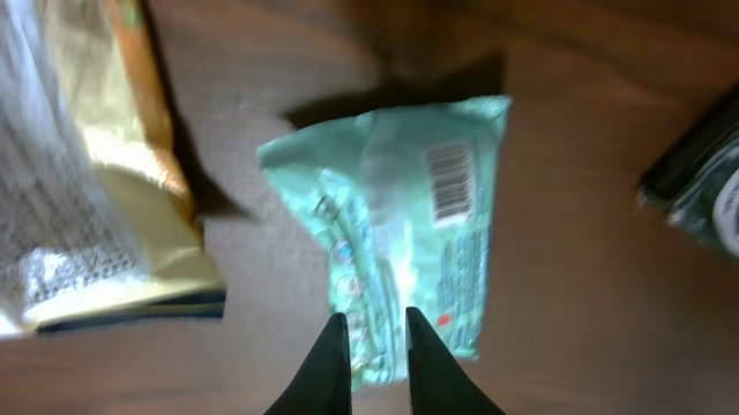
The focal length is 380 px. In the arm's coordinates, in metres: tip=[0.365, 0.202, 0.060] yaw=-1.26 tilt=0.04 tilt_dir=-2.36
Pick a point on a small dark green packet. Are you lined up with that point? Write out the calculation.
Small dark green packet: pixel (688, 185)
Spot straight below the gripper: (364, 256)
Gap right in the image ≈ 0.114 m
Gap up in the image ≈ 0.022 m
Image right, in the arm's axes = (cos(yaw), sin(yaw)) = (cos(-1.26), sin(-1.26)) = (0.306, -0.952)
Image up, in the arm's axes = (-sin(yaw), cos(yaw)) = (0.952, 0.306)
Move = gap right * image right + gap up * image up = 0.114 * (0.306, -0.952) + 0.022 * (0.952, 0.306) = (0.056, -0.102) m
New position = tip + move = (0.365, 0.202) + (0.056, -0.102) = (0.421, 0.100) m
Length of the move = sqrt(0.056^2 + (-0.102)^2) = 0.116 m
Lined up (within 0.02 m)? 0.116 >= 0.02, so no
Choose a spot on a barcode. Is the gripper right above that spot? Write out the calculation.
Barcode: pixel (447, 159)
Spot straight below the gripper: (364, 256)
Gap right in the image ≈ 0.027 m
Gap up in the image ≈ 0.033 m
Image right, in the arm's axes = (cos(yaw), sin(yaw)) = (cos(-1.26), sin(-1.26)) = (0.306, -0.952)
Image up, in the arm's axes = (-sin(yaw), cos(yaw)) = (0.952, 0.306)
Move = gap right * image right + gap up * image up = 0.027 * (0.306, -0.952) + 0.033 * (0.952, 0.306) = (0.040, -0.016) m
New position = tip + move = (0.365, 0.202) + (0.040, -0.016) = (0.405, 0.186) m
Length of the move = sqrt(0.040^2 + (-0.016)^2) = 0.043 m
Lined up (within 0.02 m)? 0.043 >= 0.02, so no
